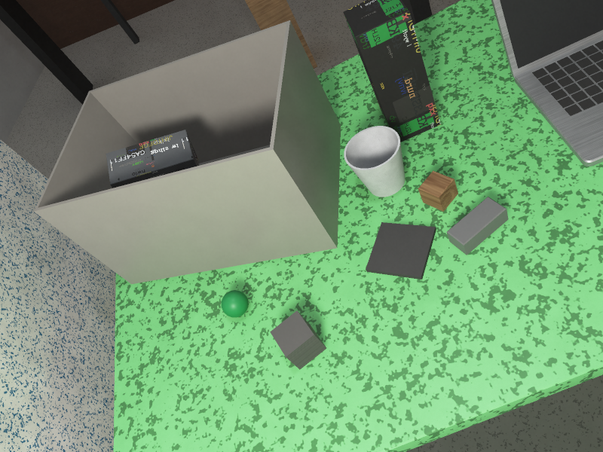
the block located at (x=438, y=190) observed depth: 0.706m
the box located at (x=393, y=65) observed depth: 0.723m
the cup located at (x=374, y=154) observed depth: 0.794m
